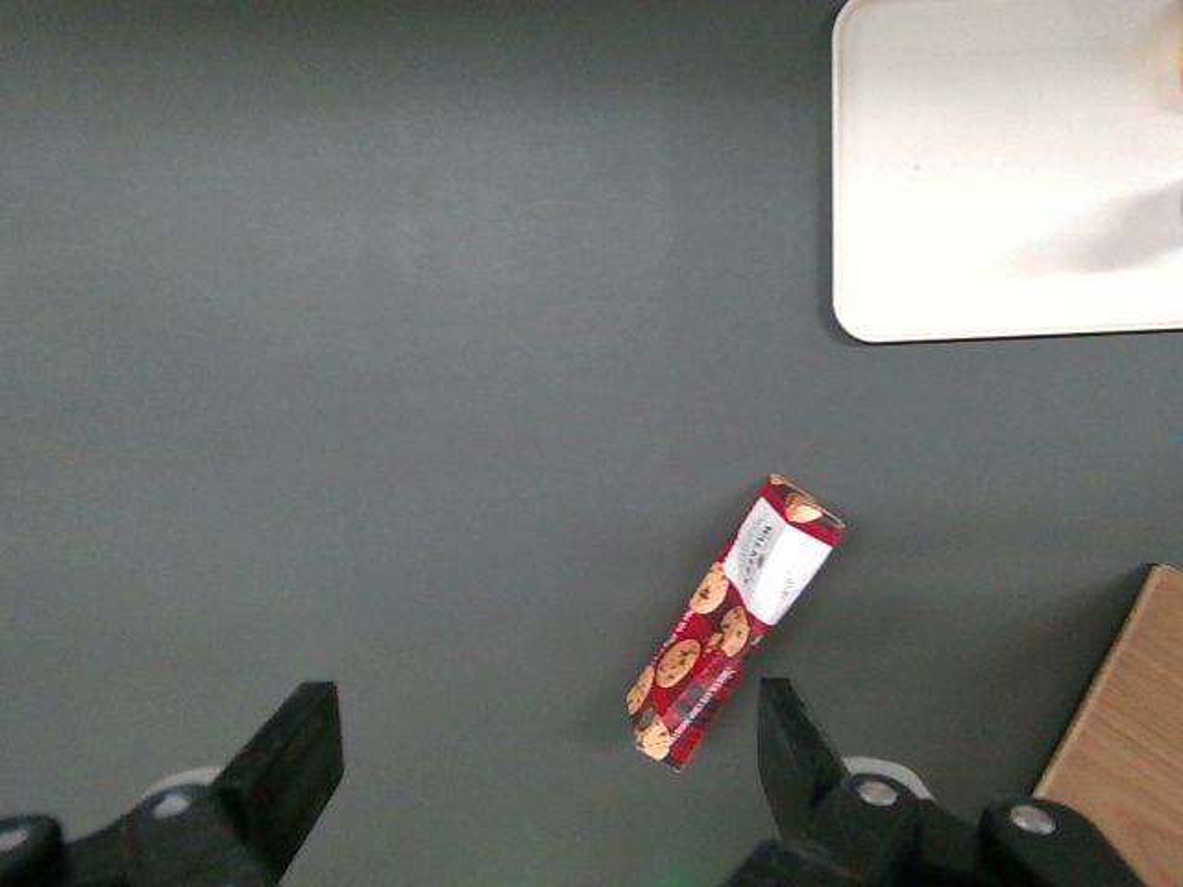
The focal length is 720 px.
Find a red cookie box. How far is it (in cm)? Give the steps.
Position in the image: (786, 536)
Edges: (644, 750), (811, 498)
Size in pixels = sqrt((811 - 644)^2 + (750 - 498)^2) = 302 px
True size: about 23.8 cm
Depth = focal length * true size / size in pixels = 720 * 23.8 / 302 = 56.7 cm
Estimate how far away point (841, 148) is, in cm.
56.3
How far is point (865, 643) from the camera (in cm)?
62.6
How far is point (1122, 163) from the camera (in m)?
0.560
